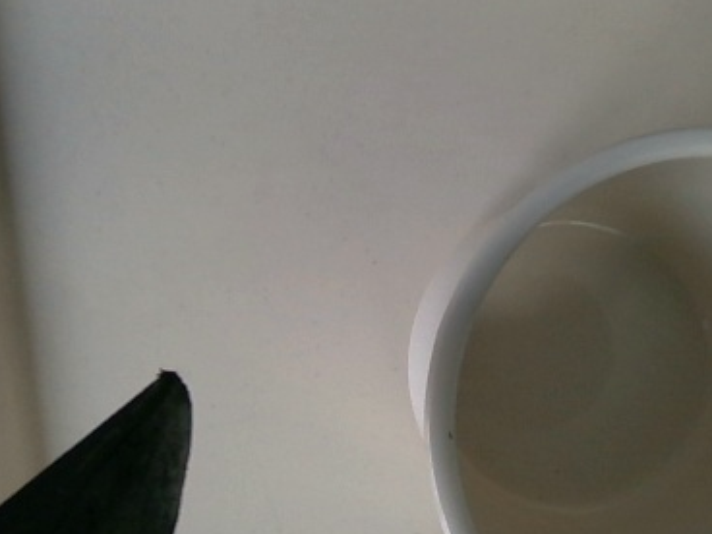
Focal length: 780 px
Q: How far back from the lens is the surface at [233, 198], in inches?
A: 8.1
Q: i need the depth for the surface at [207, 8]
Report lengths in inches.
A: 8.2
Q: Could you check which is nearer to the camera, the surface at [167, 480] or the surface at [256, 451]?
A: surface at [167, 480]
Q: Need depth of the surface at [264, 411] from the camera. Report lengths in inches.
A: 8.0
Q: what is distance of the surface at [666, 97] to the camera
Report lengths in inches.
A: 8.2
